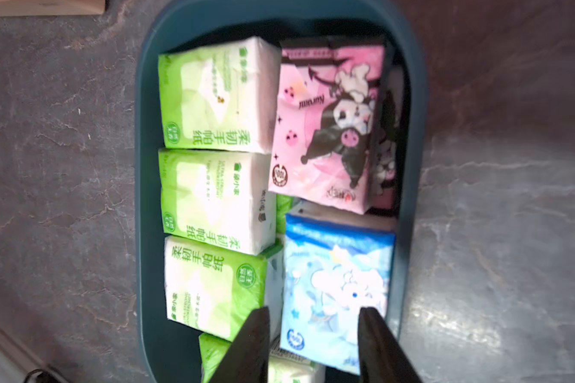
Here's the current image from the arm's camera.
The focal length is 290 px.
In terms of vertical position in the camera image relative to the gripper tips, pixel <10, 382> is further down.
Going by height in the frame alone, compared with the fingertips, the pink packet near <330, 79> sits higher.
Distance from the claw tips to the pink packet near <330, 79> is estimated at 0.090 m.
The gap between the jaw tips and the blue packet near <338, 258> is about 0.043 m.
